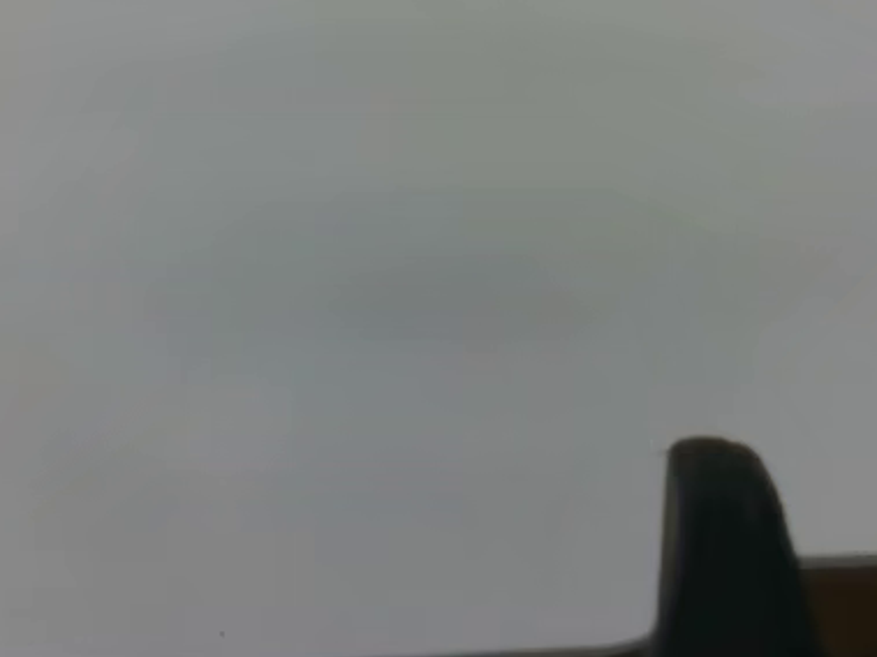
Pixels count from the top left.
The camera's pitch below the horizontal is 69°.
